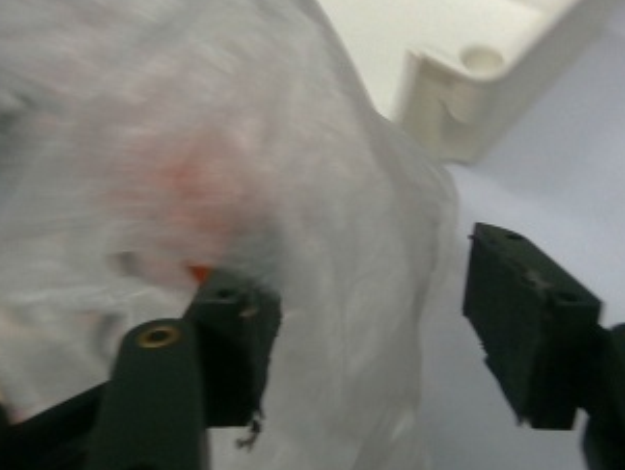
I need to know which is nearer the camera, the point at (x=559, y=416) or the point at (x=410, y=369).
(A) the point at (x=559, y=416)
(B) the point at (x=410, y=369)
(A) the point at (x=559, y=416)
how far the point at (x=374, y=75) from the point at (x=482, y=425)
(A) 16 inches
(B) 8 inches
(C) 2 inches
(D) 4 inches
(B) 8 inches
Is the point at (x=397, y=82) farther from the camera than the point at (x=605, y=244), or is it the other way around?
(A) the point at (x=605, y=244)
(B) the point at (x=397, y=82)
(B) the point at (x=397, y=82)
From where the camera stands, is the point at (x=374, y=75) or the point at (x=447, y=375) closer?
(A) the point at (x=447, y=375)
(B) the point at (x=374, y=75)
(A) the point at (x=447, y=375)
